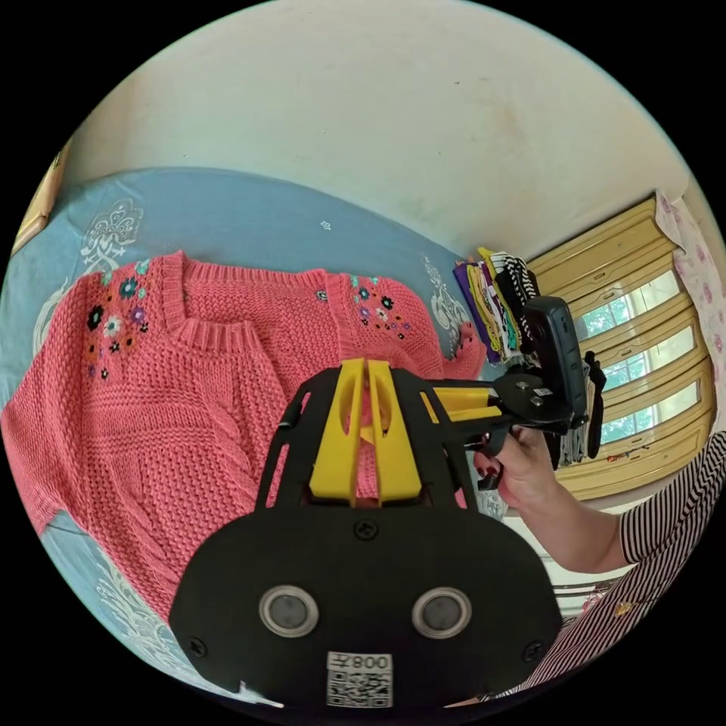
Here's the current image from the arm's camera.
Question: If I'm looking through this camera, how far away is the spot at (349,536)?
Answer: approx. 4.6 cm

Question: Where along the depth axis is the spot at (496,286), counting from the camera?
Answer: approx. 59.3 cm

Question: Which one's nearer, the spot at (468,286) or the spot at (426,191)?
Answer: the spot at (426,191)

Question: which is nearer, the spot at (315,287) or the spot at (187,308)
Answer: the spot at (187,308)

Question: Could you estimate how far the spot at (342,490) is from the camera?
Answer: approx. 6.2 cm

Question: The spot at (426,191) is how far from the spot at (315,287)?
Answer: approx. 47.3 cm

